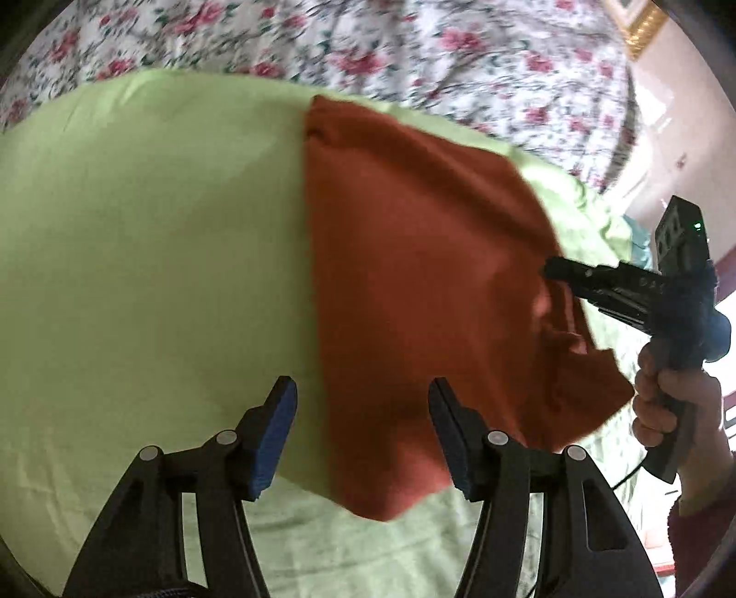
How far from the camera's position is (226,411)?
0.384 feet

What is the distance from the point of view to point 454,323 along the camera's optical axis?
0.156 meters

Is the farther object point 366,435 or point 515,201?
point 515,201

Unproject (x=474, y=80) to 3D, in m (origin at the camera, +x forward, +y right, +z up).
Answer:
(0.238, 0.129, 0.268)

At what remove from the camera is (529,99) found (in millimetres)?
257

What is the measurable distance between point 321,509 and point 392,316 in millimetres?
106

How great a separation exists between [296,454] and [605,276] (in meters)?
0.241

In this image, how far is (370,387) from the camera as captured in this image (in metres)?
0.131

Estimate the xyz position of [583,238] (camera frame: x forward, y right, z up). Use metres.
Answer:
(0.363, 0.367, 0.114)

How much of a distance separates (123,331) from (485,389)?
20.2 cm

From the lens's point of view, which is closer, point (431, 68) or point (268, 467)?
point (268, 467)

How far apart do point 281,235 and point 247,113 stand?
14.8 centimetres

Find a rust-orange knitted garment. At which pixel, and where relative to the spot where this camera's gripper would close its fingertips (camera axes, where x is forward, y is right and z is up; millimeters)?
[414,276], offset (28, 28, 52)

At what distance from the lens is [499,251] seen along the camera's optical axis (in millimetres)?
195

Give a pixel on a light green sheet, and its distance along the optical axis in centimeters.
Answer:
(147,239), 12.9 centimeters

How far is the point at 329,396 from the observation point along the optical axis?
13.6cm

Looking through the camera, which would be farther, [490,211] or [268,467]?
[490,211]

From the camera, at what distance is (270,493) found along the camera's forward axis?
0.357 feet

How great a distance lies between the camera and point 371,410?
128 mm
